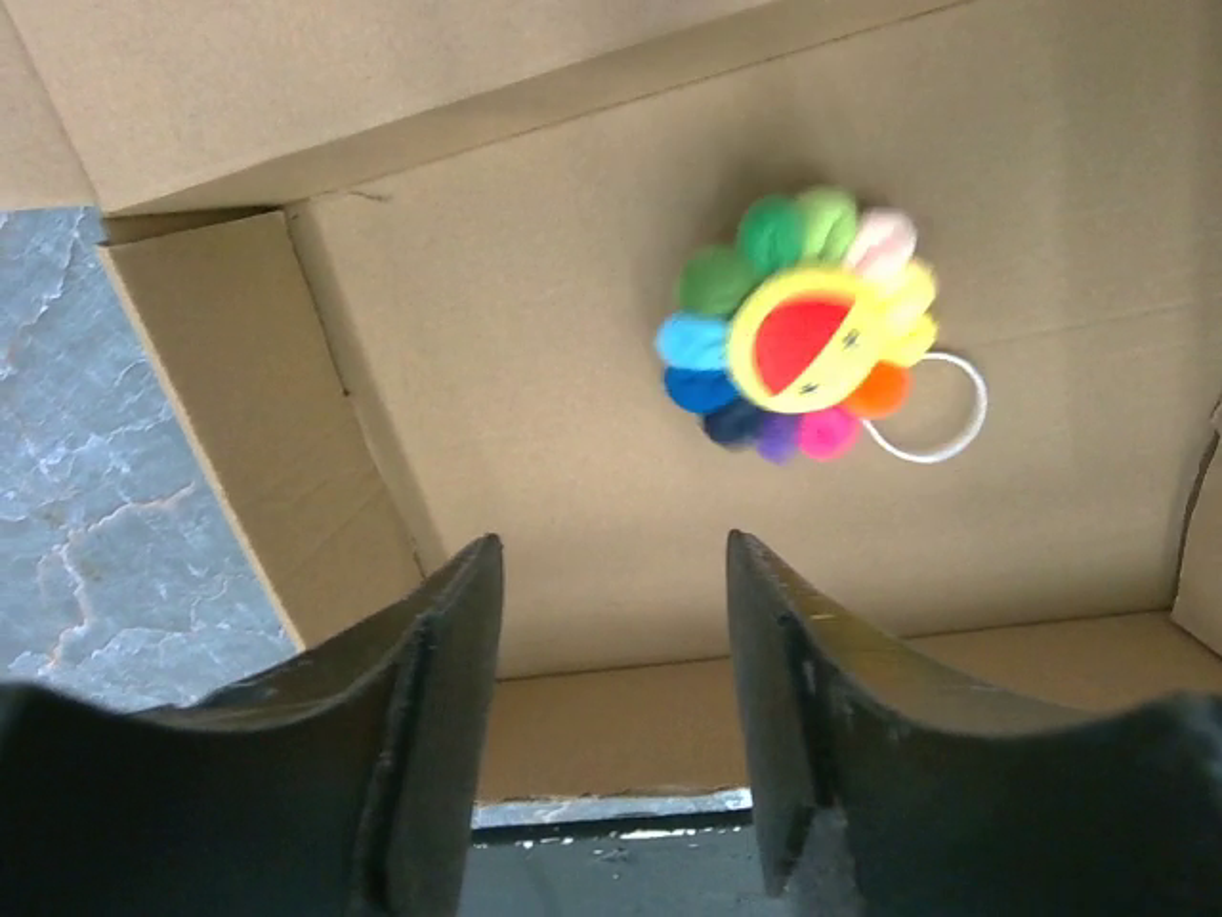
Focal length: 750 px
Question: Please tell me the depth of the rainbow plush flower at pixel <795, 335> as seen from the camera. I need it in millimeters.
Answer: 180 mm

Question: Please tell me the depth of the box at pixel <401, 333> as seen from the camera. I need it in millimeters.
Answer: 228 mm

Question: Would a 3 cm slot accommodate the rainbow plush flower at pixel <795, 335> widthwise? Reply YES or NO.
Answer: NO

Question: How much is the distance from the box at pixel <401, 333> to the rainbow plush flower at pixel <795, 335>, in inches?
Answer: 4.7 in

